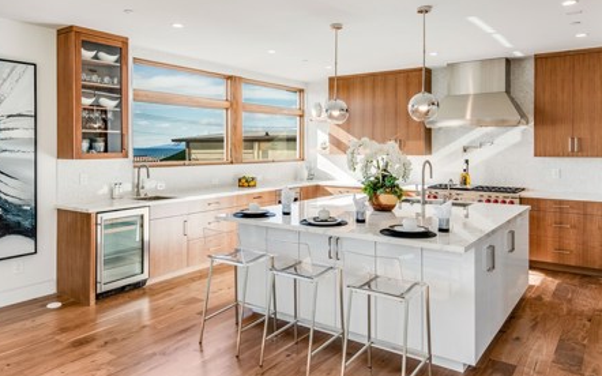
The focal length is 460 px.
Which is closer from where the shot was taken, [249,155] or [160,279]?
[160,279]

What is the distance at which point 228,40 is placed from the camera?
492 cm

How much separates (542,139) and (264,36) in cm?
380

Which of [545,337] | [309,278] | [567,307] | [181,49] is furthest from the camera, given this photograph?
[181,49]

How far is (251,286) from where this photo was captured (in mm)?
3997

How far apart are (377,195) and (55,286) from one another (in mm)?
3341

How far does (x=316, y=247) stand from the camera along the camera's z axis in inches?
139

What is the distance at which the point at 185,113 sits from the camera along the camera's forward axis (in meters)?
6.04

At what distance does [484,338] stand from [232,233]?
139 inches

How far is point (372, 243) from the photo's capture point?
3262 millimetres

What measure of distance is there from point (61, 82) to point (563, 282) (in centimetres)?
567

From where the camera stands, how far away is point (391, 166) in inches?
150

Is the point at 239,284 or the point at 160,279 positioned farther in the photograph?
the point at 160,279

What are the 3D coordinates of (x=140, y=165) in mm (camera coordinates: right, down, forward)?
(-1883, -268, 5320)

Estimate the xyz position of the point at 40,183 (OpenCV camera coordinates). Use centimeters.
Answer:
(-254, -5, 437)

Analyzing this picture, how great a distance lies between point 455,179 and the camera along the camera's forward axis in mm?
6731

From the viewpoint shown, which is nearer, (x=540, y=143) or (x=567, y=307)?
(x=567, y=307)

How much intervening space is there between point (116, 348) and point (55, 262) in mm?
1686

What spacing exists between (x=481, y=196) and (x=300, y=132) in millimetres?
3496

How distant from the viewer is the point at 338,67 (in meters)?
6.64

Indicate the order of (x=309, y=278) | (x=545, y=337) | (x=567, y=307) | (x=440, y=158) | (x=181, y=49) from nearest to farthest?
1. (x=309, y=278)
2. (x=545, y=337)
3. (x=567, y=307)
4. (x=181, y=49)
5. (x=440, y=158)

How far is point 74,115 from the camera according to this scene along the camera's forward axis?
4.36 meters

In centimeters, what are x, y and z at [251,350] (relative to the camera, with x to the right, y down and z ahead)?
(-36, 118, 337)
